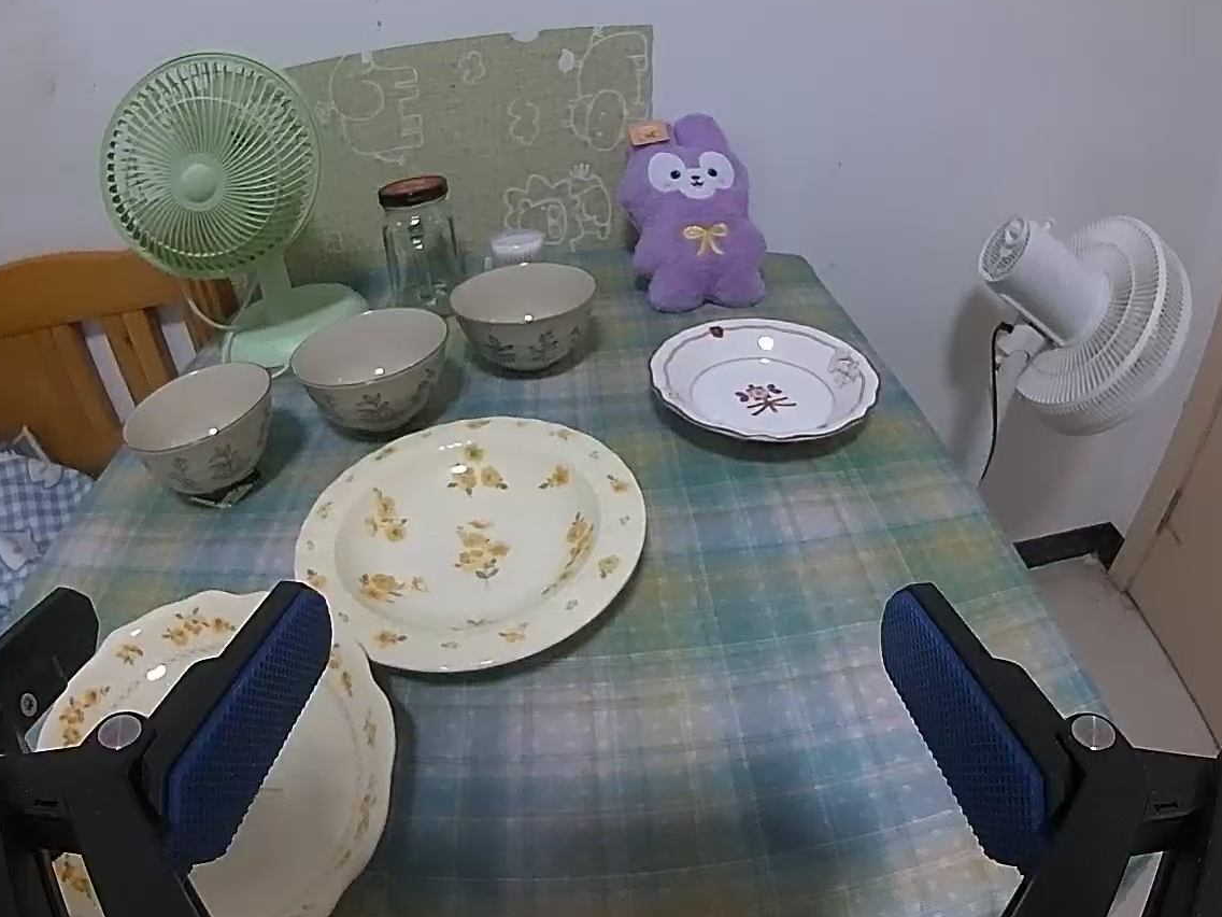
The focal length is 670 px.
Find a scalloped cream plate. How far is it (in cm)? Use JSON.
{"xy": [750, 377], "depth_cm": 53.1}
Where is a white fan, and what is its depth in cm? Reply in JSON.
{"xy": [1103, 299], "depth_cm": 60.7}
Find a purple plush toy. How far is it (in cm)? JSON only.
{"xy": [684, 187], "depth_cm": 63.7}
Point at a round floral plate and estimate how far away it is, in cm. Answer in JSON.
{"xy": [469, 542], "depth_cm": 39.1}
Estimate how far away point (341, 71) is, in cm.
64.1
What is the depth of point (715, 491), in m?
0.43
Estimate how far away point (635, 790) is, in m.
0.26
